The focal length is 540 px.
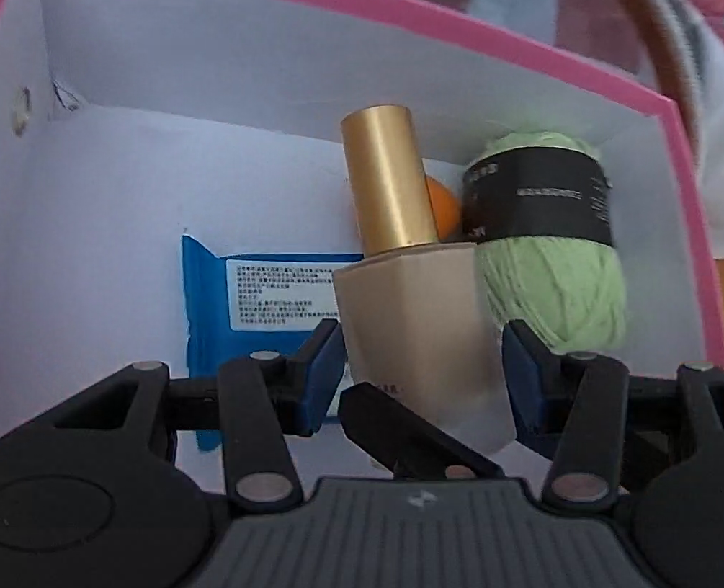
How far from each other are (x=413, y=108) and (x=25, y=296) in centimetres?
18.9

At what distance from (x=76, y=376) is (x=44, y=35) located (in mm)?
134

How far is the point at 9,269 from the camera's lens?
0.601 ft

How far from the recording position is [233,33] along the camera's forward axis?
177 millimetres

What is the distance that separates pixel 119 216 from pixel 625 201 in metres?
0.243

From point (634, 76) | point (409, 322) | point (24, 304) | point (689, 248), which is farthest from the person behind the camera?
point (634, 76)

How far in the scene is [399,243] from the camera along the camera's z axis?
151mm

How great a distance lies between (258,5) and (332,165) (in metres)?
0.107

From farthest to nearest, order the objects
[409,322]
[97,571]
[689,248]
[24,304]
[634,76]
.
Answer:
1. [634,76]
2. [689,248]
3. [24,304]
4. [409,322]
5. [97,571]

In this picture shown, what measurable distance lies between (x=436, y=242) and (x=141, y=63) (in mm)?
141

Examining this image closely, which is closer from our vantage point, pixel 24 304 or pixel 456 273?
pixel 456 273

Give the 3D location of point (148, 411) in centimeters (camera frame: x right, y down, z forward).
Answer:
(-3.4, 2.0, 8.1)

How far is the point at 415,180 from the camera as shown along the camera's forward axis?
15.3 cm

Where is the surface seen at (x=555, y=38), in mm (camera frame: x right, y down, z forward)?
(112, -147, 273)

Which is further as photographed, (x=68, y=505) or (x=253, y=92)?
(x=253, y=92)

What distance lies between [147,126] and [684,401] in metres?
0.235

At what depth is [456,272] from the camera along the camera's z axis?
0.151 m

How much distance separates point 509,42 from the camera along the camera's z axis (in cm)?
18.4

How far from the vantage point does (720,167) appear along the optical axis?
267mm

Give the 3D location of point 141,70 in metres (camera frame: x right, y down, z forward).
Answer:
(-0.094, -0.088, 0.197)

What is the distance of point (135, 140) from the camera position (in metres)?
0.225

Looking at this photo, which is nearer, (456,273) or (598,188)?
(456,273)

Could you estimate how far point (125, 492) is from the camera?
6.1 cm
